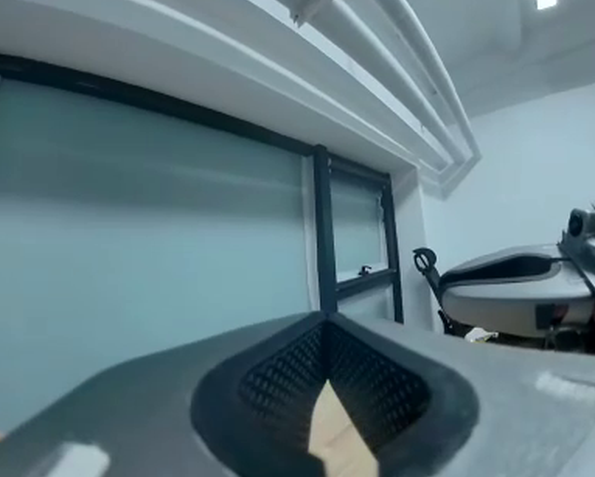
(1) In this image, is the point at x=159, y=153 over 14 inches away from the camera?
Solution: Yep
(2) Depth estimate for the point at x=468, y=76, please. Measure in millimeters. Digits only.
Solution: 1967
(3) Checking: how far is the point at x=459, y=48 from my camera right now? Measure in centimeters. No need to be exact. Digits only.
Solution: 176
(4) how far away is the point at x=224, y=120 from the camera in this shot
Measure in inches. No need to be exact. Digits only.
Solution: 38
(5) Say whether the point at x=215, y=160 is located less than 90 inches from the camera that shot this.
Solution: Yep
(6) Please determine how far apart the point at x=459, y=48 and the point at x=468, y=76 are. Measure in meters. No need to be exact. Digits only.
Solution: 0.38
